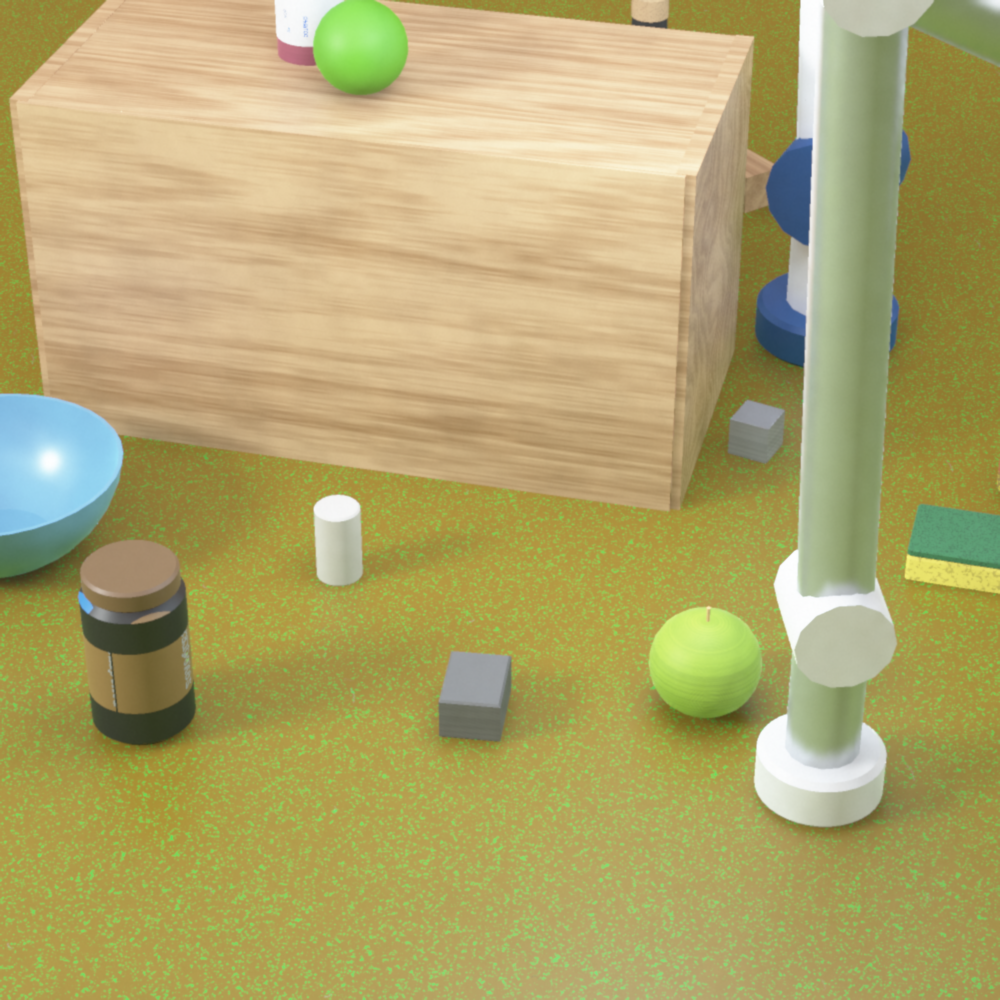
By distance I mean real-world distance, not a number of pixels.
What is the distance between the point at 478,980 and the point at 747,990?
15.1cm

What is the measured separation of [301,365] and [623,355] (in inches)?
9.49

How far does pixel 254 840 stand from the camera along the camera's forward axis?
1.500 meters

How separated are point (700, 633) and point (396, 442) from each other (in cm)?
35.0

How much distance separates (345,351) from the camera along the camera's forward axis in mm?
1790

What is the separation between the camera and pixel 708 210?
1.730m

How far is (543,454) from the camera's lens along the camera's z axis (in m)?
1.796

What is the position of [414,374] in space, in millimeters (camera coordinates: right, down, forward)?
(-61, -90, 1786)

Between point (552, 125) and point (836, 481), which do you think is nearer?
point (836, 481)

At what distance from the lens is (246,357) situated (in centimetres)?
181.4

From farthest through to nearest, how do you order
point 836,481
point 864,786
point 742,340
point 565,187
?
point 742,340 → point 565,187 → point 864,786 → point 836,481

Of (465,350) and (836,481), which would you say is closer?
(836,481)

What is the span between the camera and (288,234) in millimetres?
1748

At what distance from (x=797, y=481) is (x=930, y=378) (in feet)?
0.622

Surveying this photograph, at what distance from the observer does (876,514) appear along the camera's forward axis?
4.633ft

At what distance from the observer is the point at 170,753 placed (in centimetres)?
156.8

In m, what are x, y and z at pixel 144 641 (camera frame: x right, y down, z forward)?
(-0.218, 0.087, 1.524)
